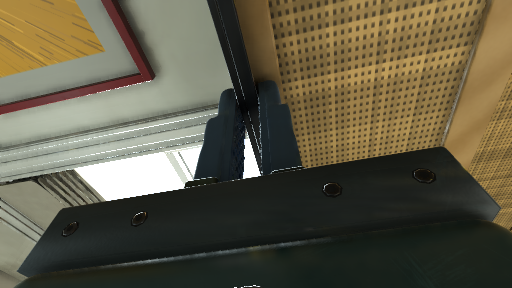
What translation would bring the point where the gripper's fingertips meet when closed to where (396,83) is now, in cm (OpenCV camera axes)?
(8.9, -1.0, 0.2)

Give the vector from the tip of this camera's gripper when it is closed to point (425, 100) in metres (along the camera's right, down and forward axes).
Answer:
(0.112, -0.001, 0.010)

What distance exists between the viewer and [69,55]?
0.669 m

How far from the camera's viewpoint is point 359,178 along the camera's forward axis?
0.060m

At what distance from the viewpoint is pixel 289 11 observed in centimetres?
12.7

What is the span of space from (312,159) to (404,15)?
0.350ft

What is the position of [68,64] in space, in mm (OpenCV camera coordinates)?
(-516, -219, 684)

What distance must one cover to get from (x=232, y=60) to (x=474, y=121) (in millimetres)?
167

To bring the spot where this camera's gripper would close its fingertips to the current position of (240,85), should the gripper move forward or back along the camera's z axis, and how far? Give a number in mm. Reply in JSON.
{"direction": "back", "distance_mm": 24}

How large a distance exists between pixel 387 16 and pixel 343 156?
9.8 centimetres

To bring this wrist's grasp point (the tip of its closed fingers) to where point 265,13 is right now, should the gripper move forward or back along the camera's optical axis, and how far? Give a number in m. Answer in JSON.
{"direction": "back", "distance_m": 0.026}

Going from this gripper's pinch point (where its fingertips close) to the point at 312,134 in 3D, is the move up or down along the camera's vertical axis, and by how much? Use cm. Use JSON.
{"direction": "down", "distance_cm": 2.0}

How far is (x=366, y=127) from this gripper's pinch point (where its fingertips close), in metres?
0.085

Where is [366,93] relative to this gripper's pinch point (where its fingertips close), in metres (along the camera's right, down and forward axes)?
(0.072, -0.005, 0.007)

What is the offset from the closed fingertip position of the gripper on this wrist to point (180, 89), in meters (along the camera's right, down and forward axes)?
(-0.225, -0.137, 0.599)

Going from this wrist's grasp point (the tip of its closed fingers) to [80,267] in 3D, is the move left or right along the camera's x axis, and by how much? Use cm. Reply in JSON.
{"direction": "left", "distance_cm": 4.0}

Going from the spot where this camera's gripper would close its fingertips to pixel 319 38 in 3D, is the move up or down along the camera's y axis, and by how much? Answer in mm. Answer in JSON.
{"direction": "up", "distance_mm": 30}

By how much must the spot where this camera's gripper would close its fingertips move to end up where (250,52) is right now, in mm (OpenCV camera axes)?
(0, -23, -14)

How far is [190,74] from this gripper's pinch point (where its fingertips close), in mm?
624

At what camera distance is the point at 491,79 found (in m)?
0.148
